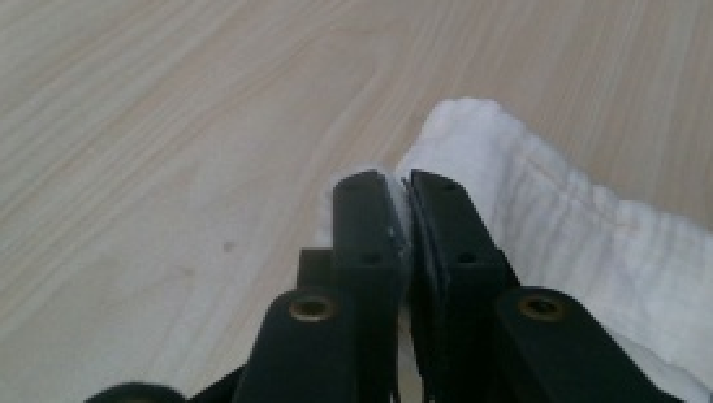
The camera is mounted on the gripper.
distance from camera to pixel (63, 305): 15.6 centimetres.
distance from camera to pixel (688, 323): 17.2 centimetres.
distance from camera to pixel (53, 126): 18.1 centimetres.
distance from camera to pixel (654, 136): 25.2 centimetres.
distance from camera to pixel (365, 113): 21.7 centimetres.
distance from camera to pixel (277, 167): 19.5 centimetres.
